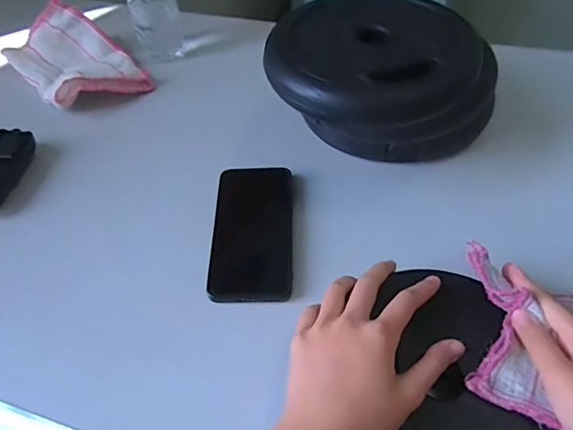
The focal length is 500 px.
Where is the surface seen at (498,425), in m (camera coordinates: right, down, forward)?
(0.134, 0.134, 0.328)

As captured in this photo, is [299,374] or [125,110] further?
[125,110]

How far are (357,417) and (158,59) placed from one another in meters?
0.557

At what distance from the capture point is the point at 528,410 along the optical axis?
12.67 inches

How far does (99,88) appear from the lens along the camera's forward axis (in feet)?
1.965

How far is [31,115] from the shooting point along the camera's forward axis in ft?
1.967

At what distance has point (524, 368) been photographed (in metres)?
0.341

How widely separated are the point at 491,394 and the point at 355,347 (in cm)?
9.3

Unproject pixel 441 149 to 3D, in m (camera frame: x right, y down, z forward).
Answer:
(0.155, -0.066, 0.516)

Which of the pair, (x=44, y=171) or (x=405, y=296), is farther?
(x=44, y=171)

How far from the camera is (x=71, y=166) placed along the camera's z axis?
0.570 m

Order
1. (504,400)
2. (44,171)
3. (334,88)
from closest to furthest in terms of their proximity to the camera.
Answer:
(504,400), (334,88), (44,171)

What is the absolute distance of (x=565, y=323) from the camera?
34.0 cm

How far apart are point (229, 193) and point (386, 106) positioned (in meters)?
0.170

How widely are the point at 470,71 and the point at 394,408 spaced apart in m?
0.291

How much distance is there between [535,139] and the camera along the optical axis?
21.22 inches

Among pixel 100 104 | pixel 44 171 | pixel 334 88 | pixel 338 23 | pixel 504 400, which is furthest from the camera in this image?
pixel 100 104

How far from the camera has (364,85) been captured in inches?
16.42

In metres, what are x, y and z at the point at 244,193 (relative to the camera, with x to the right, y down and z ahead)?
(-0.042, -0.021, 0.492)

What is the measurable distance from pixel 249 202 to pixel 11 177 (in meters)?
0.267

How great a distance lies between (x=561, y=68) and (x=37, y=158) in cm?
61.1

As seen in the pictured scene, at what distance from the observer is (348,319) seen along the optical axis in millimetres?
342

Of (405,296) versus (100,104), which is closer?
(405,296)
